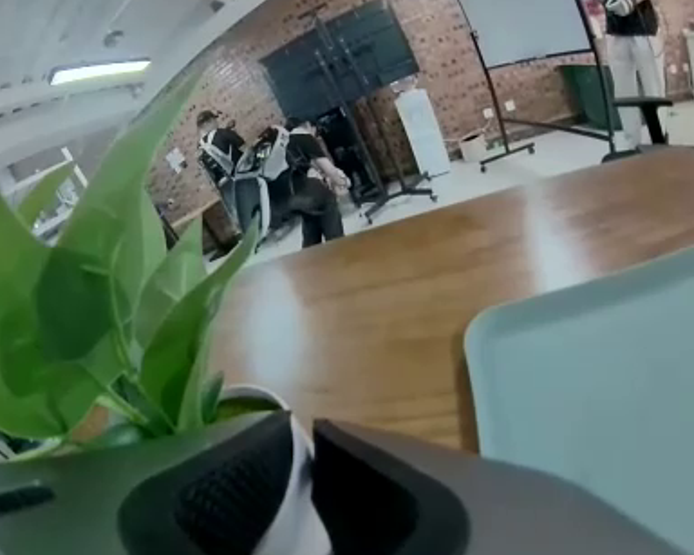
Question: I want to know how far point x=167, y=150 is from point x=154, y=375. Give it in cm.
Answer: about 440.9 cm

Question: From the camera, how far is point x=360, y=335? Give it in cm.
Answer: about 25.3 cm

Question: What's the camera's distance to point x=537, y=380? Give it in cm.
Answer: about 15.8 cm

Question: From where this photo was taken, how far away is point x=203, y=47? Give it in cm.
Answer: about 240.1 cm

Question: depth of point x=141, y=310
Give it in cm.
Answer: about 9.1 cm

Question: Can you measure point x=537, y=380 to point x=141, y=310? Give it in cm.
Answer: about 22.3 cm

